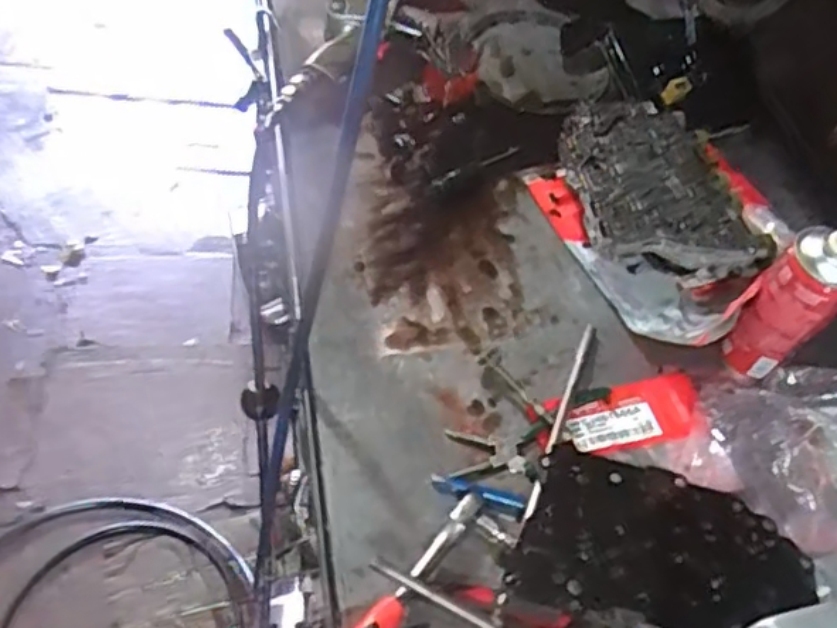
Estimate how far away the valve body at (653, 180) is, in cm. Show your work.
Opposite edges: (594, 104), (705, 281)
Real span ~ 22.3 cm
Span in the image = sqrt((705 - 594)**2 + (281 - 104)**2) = 209 px
Focal length ~ 820 px
Depth = focal length * real span / span in the image = 820 * 22.3 / 209 = 87.5 cm
